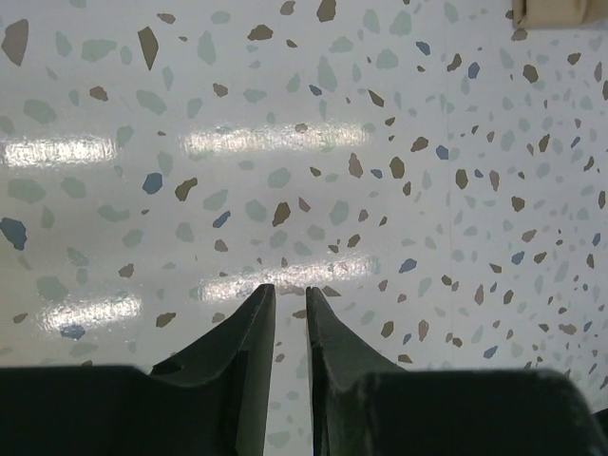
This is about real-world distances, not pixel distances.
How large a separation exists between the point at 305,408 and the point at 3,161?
0.934 ft

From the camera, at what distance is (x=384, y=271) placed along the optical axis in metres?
0.329

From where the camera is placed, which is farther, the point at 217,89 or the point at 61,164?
the point at 217,89

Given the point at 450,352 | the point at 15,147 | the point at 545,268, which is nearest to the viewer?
the point at 15,147

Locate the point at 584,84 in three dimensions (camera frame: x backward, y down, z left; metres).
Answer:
(-0.386, -0.155, -0.290)

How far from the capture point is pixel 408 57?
1.024 ft

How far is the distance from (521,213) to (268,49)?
292mm

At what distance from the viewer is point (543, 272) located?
15.66 inches

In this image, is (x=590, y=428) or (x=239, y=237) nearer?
(x=590, y=428)

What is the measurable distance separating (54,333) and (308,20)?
288mm

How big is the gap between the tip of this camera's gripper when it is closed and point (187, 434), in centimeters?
10.1

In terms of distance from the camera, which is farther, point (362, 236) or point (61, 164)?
point (362, 236)

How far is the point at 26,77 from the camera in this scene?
0.225 meters

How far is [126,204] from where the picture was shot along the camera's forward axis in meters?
0.253

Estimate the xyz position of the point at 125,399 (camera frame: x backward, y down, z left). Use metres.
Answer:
(-0.032, 0.015, 0.016)

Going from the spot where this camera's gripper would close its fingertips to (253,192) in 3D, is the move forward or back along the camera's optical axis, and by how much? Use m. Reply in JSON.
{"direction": "forward", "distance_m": 0.133}

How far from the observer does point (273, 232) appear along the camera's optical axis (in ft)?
0.952

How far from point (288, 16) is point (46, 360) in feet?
0.974

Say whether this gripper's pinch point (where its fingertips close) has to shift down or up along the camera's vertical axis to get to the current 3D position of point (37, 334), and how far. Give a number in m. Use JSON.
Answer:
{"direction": "down", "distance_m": 0.045}

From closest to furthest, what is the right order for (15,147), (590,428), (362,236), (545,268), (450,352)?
1. (590,428)
2. (15,147)
3. (362,236)
4. (450,352)
5. (545,268)

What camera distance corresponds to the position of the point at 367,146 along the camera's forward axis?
309 millimetres

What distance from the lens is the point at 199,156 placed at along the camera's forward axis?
265mm

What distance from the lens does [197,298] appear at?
0.906ft

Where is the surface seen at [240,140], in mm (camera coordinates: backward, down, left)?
(-274, -67, 51)

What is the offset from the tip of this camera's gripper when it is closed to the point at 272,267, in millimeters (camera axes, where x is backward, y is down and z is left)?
(-145, 4, 22)

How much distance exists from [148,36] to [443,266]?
30.5 cm

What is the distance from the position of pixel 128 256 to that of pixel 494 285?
1.110 ft
